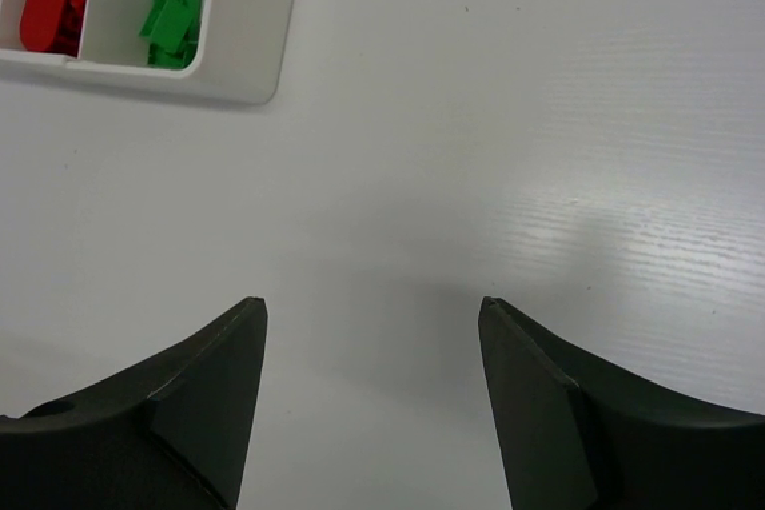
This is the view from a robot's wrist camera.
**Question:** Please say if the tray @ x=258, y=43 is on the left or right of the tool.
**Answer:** To center on the tray @ x=258, y=43, the arm must translate left.

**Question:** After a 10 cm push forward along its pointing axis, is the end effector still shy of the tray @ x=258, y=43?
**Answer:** yep

